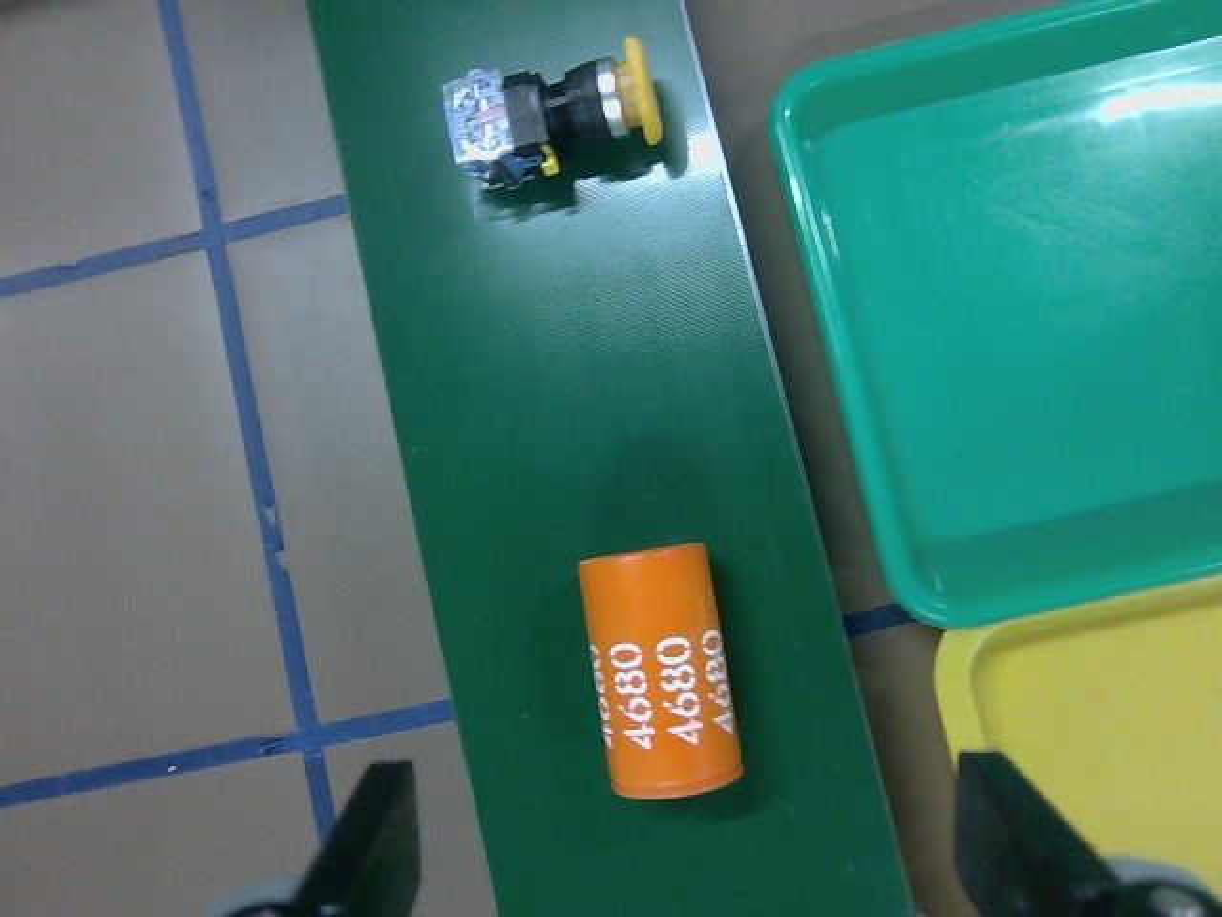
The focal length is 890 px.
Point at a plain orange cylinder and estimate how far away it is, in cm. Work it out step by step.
Position in the image: (652, 606)
Opposite edges: (640, 552), (680, 795)
Apparent span = sqrt((680 - 640)^2 + (795 - 552)^2) = 246 px
Actual span ≈ 8.2 cm
Depth = focal length * actual span / apparent span = 890 * 8.2 / 246 = 29.7 cm
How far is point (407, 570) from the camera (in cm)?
41.1
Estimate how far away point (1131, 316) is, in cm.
39.2
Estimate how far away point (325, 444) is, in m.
0.42
